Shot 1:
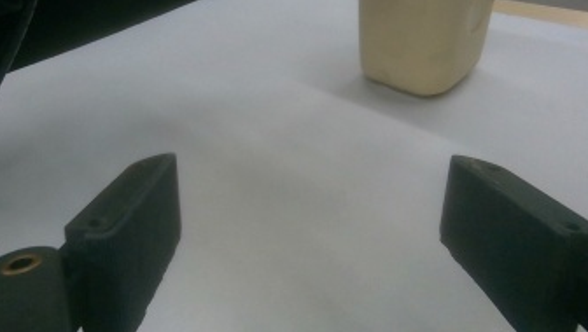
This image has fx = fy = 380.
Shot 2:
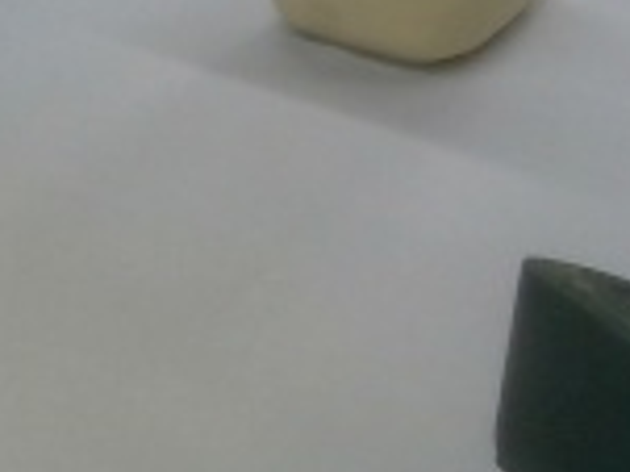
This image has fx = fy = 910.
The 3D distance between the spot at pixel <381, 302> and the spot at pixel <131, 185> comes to 0.090m.
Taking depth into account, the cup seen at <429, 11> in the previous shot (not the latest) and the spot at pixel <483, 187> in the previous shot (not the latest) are 0.212m apart.
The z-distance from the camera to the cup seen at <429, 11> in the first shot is 0.260m.
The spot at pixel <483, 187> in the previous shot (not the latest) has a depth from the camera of 0.087m.
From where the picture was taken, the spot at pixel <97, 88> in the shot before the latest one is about 0.387m away.
